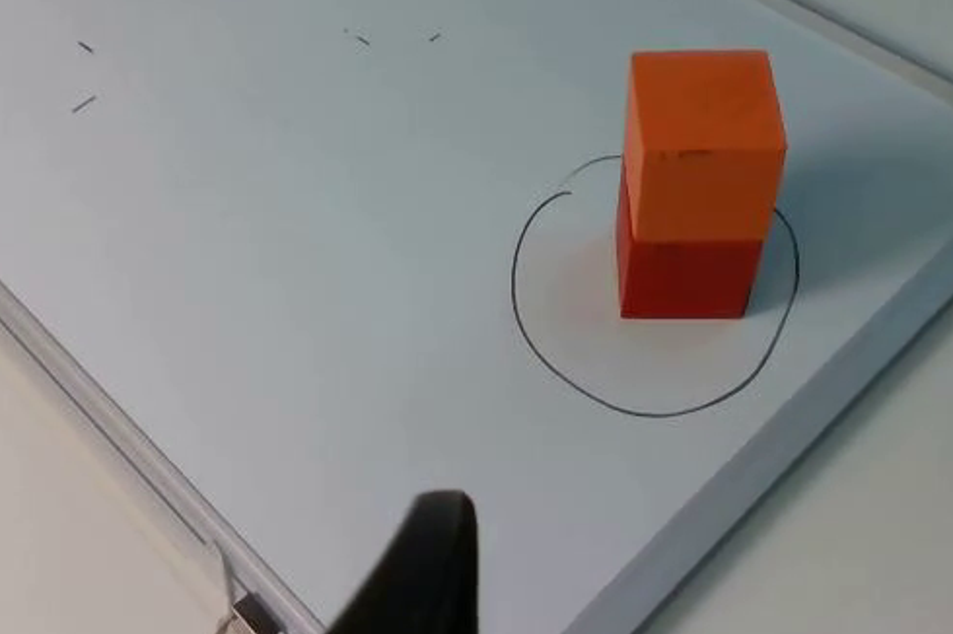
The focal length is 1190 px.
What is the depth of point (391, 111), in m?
0.57
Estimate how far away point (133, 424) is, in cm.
45.8
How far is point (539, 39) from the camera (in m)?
0.60
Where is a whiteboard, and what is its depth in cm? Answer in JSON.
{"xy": [265, 61], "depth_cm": 59.4}
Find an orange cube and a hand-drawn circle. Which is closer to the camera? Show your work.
Orange cube: at (706, 135), depth ≈ 41.0 cm
Hand-drawn circle: at (757, 362), depth ≈ 47.0 cm
Depths: 41.0 < 47.0
Closer: orange cube
